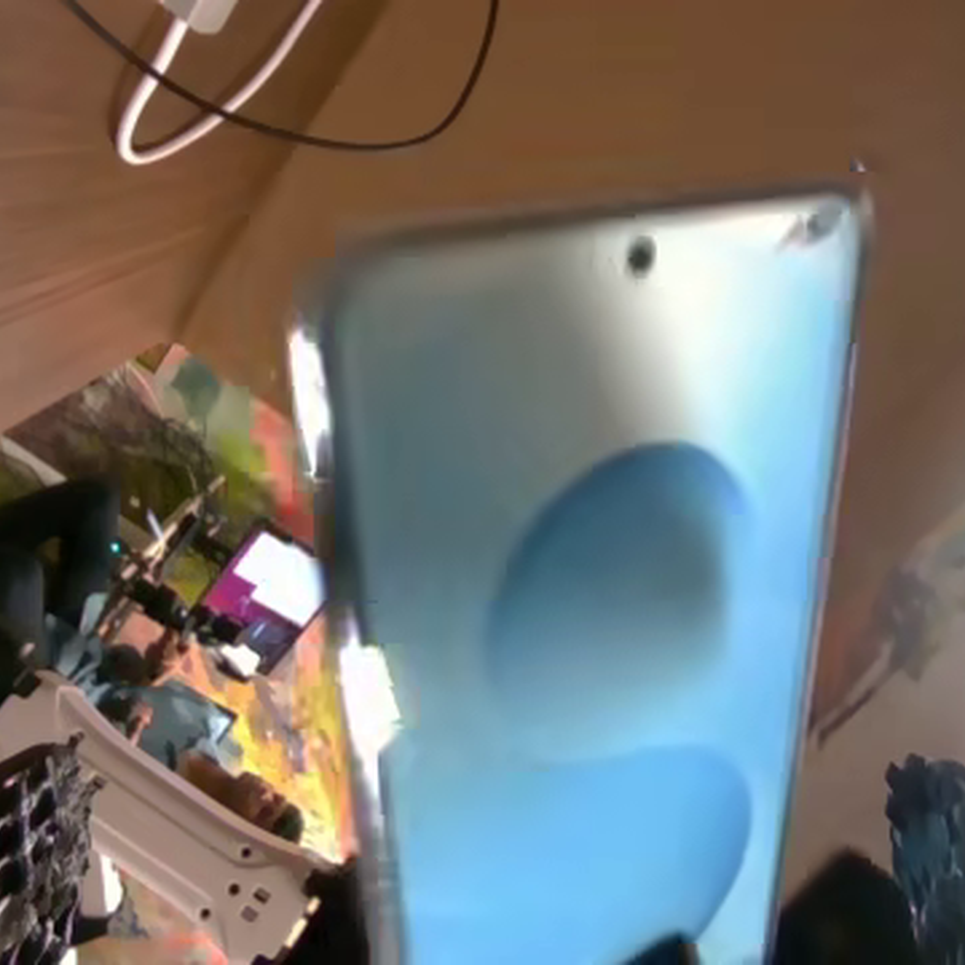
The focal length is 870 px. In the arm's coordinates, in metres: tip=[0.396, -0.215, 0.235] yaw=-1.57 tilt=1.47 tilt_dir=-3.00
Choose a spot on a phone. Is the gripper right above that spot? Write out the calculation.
Phone: pixel (574, 371)
Going straight down, the gripper lands at: (448, 759)
Offset right in the picture ≈ 0.041 m
Offset up in the picture ≈ -0.008 m (as if seen from straight overhead; perspective puts the point's pixel above the landing spot)
Picture right, in the arm's axes = (cos(yaw), sin(yaw)) = (cos(-1.57), sin(-1.57)) = (0.001, -1.000)
Picture up, in the arm's axes = (-sin(yaw), cos(yaw)) = (1.000, 0.001)
Move = offset right × picture right + offset up × picture up = 0.041 × (0.001, -1.000) + (-0.008) × (1.000, 0.001) = (-0.008, -0.041) m
New position = tip + move = (0.396, -0.215) + (-0.008, -0.041) = (0.388, -0.256) m
Length of the move = √((-0.008)² + (-0.041)²) = 0.042 m
Lined up (within 0.02 m)? 0.042 ≥ 0.02, so no
